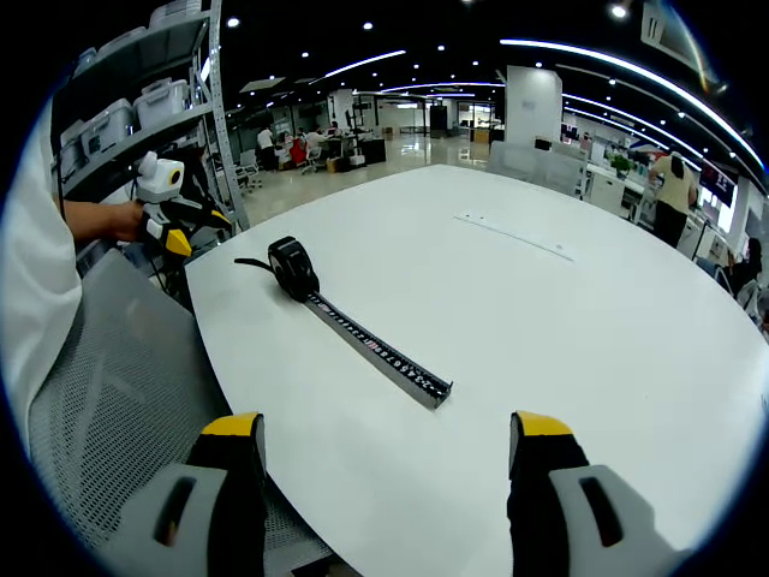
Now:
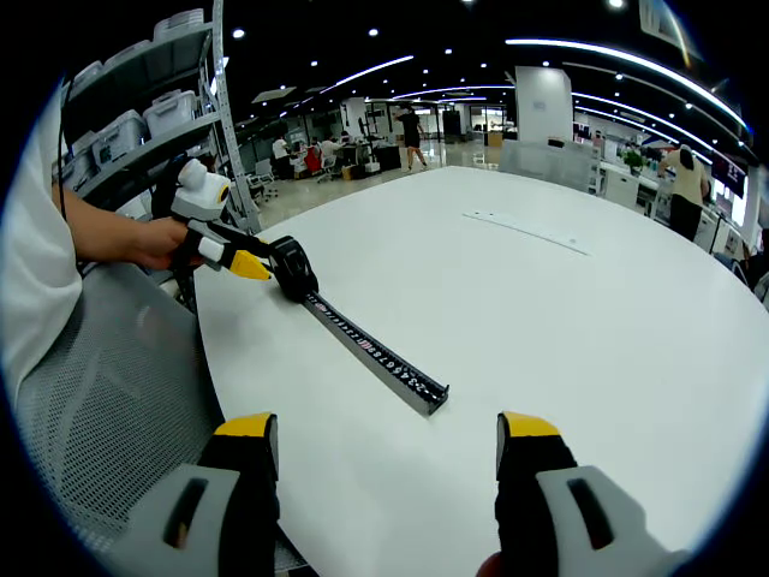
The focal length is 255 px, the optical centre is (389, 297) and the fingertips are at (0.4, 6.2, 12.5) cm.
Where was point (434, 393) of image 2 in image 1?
[439, 389]
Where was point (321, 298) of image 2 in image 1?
[323, 298]
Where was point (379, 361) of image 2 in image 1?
[386, 360]
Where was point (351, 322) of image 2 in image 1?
[355, 323]
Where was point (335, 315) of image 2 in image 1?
[339, 316]
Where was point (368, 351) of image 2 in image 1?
[375, 351]
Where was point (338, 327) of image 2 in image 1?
[343, 327]
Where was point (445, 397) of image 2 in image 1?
[448, 392]
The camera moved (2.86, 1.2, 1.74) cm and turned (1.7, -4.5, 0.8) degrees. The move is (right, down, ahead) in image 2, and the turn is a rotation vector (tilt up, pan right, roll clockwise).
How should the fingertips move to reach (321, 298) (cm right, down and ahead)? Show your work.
Match in image 1: (323, 298)
Lens distortion: small
With the camera's turn undone = (323, 298) rotated by (-1.7, 4.5, -0.8) degrees = (344, 306)
Disparity in x = 344 - 321 = 23 px
Pixels from centre = 344 - 389 = -45 px
Depth = (focal length × move right - pixels from centre × move ahead) / disparity = (255 × 2.86 - (-45) × 1.74) / 23 = (729.3 - (-78.3)) / 23 = 807.6 / 23 = 35.1 cm
Right of the camera ≈ -9.7 cm
Down from the camera ≈ 0.1 cm
Offset = (right, down, depth) - fingertips = (-9.7, 0.1, 35.1) - (0.4, 6.2, 12.5) = (-10.1, -6.1, 22.6) cm
Between the fingers? no
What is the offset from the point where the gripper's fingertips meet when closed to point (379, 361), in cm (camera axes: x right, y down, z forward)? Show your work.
Match in image 1: (386, 360)
Lens distortion: small
With the camera's turn undone = (386, 360) rotated by (-1.7, 4.5, -0.8) degrees = (407, 368)
Disparity in x = 407 - 379 = 28 px
Pixels from centre = 407 - 389 = 18 px
Depth = (focal length × move right - pixels from centre × move ahead) / disparity = (255 × 2.86 - 18 × 1.74) / 28 = (729.3 - 31.32) / 28 = 697.98 / 28 = 24.9 cm
Right of the camera = (x - centre x) × depth / focal length = (379 - 389) × 24.9 / 255 = -1.0 cm
Down from the camera = (y - centre y) × depth / focal length = (361 - 297) × 24.9 / 255 = 6.2 cm
Offset = (right, down, depth) - fingertips = (-1.0, 6.2, 24.9) - (0.4, 6.2, 12.5) = (-1.4, 0.0, 12.4) cm
Between the fingers? no
